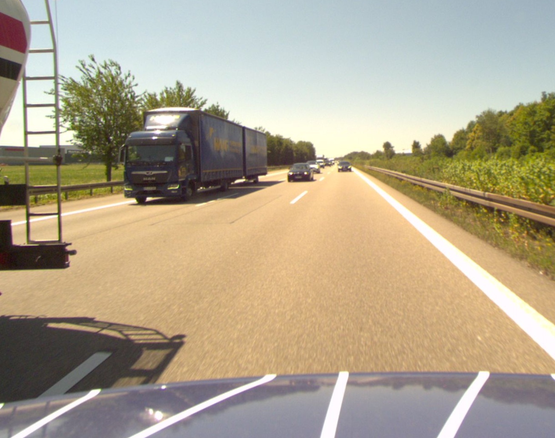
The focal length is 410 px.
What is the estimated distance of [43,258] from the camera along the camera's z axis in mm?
4878

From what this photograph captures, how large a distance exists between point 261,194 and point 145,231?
1081cm

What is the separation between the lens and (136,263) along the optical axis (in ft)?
25.3

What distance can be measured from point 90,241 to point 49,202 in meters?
5.76

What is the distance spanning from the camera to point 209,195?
73.9ft

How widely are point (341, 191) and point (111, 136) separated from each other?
70.6 ft

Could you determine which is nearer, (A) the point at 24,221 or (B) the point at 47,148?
(A) the point at 24,221

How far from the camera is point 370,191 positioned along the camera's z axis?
20.5 meters

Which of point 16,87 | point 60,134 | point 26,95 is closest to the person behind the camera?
point 16,87

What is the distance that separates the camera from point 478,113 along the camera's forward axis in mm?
68582

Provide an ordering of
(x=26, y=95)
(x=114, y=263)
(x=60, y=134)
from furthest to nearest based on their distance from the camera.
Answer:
(x=114, y=263) > (x=60, y=134) > (x=26, y=95)

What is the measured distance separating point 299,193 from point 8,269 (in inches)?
662

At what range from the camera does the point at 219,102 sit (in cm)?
6367

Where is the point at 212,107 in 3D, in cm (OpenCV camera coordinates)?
(-894, -1628, 6072)

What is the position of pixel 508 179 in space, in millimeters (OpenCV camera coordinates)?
(4720, -782, 7740)

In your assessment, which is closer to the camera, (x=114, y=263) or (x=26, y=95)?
(x=26, y=95)

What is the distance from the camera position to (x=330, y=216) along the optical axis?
12.1 metres

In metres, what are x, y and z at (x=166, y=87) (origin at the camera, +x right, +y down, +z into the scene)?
(-11.87, -14.68, 46.89)

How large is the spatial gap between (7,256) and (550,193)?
7.30m

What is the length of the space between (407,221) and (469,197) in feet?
5.75

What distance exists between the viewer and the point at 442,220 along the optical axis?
1040 centimetres

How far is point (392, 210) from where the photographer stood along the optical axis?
12491 mm
